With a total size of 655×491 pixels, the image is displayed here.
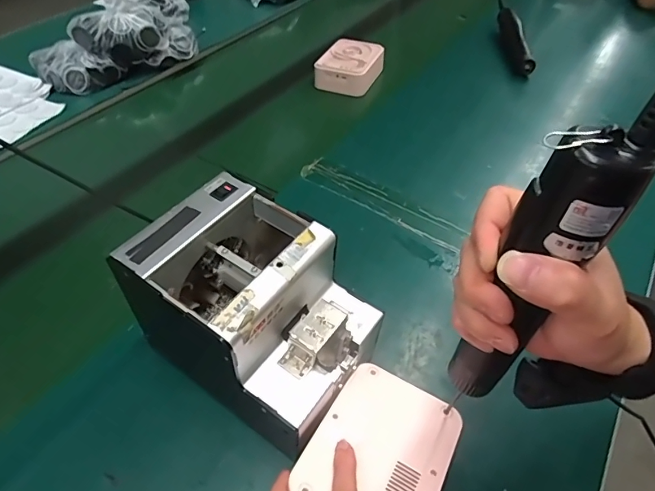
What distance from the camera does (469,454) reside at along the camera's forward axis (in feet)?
1.28

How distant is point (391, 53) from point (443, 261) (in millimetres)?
1288

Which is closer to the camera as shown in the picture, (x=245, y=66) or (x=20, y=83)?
(x=20, y=83)

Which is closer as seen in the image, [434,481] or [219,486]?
[434,481]

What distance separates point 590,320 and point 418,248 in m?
0.34

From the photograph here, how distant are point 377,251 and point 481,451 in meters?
0.24

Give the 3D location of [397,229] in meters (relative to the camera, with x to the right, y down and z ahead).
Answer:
(0.087, -0.019, 0.557)

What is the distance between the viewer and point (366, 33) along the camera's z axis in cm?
147.6

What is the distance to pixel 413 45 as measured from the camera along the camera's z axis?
5.337 ft

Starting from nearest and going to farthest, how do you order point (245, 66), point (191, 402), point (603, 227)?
1. point (603, 227)
2. point (191, 402)
3. point (245, 66)

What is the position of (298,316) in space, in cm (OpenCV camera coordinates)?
(-2.5, 6.0, 37.9)

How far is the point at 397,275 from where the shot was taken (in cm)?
51.2

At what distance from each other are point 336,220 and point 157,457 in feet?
1.06

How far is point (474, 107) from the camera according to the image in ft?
2.53

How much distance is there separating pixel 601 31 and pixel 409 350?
998 millimetres

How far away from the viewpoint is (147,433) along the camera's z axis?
0.39 meters

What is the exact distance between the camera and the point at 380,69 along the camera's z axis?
2.630 ft

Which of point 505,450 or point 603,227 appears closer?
point 603,227

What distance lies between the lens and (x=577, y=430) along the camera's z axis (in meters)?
0.38

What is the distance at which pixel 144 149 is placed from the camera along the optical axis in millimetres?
910

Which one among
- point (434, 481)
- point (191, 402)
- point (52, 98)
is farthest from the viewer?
point (52, 98)

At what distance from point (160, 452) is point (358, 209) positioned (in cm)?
35.1

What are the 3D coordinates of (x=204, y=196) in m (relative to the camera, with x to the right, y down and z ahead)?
(-0.103, -0.041, 0.372)
